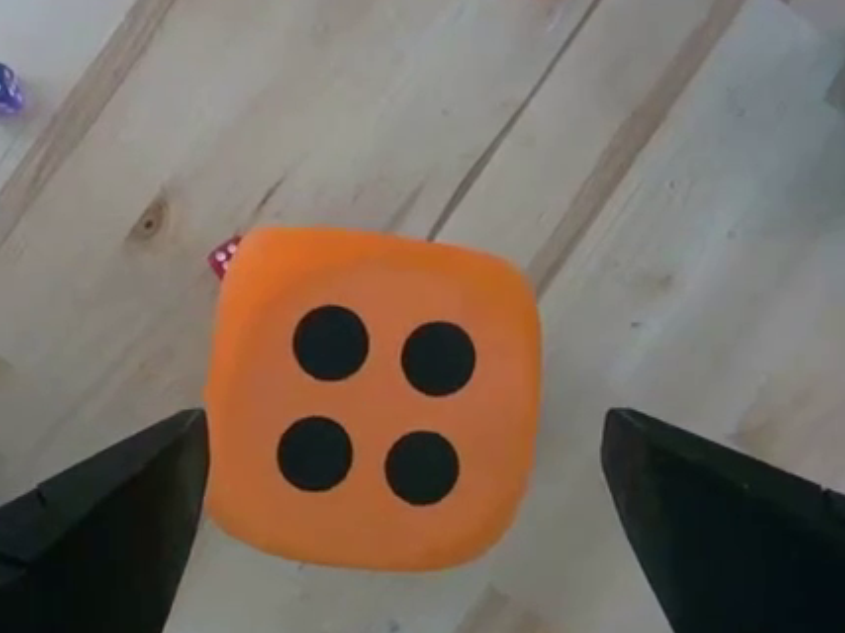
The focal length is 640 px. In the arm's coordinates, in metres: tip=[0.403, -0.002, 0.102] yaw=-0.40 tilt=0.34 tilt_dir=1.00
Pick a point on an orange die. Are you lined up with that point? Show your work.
Orange die: at (375, 382)
Spot straight below the gripper: (387, 401)
Error right in the picture ≈ -0.003 m
Error up in the picture ≈ 0.004 m
Picture right, in the arm's axes = (cos(yaw), sin(yaw)) = (cos(-0.40), sin(-0.40)) = (0.921, -0.389)
Picture up, in the arm's axes = (-sin(yaw), cos(yaw)) = (0.389, 0.921)
Move = error right · picture right + error up · picture up = -0.003 · (0.921, -0.389) + 0.004 · (0.389, 0.921) = (-0.001, 0.005) m
Target = tip + move = (0.403, -0.002) + (-0.001, 0.005) = (0.402, 0.003) m
Distance to move = √((-0.001)² + 0.005²) = 0.005 m
Lined up (within 0.02 m)? 0.005 < 0.02, so yes
